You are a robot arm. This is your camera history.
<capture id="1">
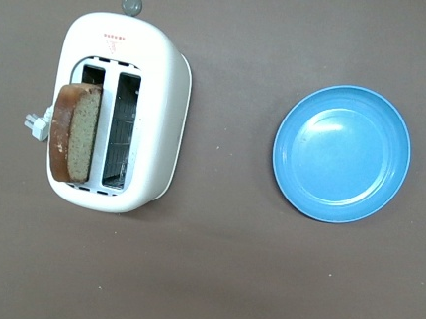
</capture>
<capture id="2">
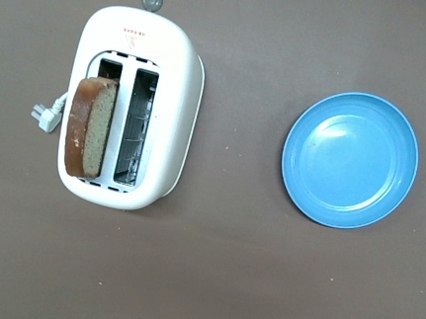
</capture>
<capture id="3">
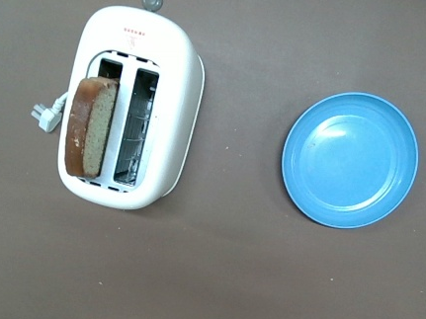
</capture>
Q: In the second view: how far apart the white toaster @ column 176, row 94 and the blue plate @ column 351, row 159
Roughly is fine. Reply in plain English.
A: Roughly 29cm.
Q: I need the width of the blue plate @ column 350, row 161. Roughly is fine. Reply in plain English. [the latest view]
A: Around 20cm, I'd say.
